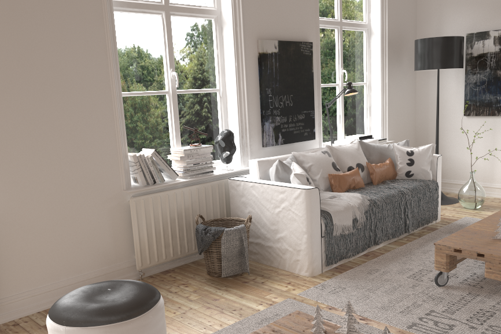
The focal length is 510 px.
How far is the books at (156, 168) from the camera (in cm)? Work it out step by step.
Endpoints: (150, 156), (162, 182)
Real size ≈ 21.7 cm
Size in pixels = √((162 − 150)² + (182 − 156)²) = 29 px
Depth = focal length × real size ÷ size in pixels = 510 × 21.7 ÷ 29 = 381.6 cm
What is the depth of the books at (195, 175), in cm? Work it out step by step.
Endpoints: (178, 176), (213, 173)
Real size ≈ 28.2 cm
Size in pixels = √((213 − 178)² + (176 − 173)²) = 35 px
Depth = focal length × real size ÷ size in pixels = 510 × 28.2 ÷ 35 = 410.9 cm
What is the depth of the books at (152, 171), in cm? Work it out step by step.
Endpoints: (147, 155), (157, 182)
Real size ≈ 21.6 cm
Size in pixels = √((157 − 147)² + (182 − 155)²) = 29 px
Depth = focal length × real size ÷ size in pixels = 510 × 21.6 ÷ 29 = 379.9 cm
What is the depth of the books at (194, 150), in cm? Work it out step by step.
Endpoints: (170, 151), (213, 148)
Real size ≈ 33.6 cm
Size in pixels = √((213 − 170)² + (151 − 148)²) = 43 px
Depth = focal length × real size ÷ size in pixels = 510 × 33.6 ÷ 43 = 398.5 cm
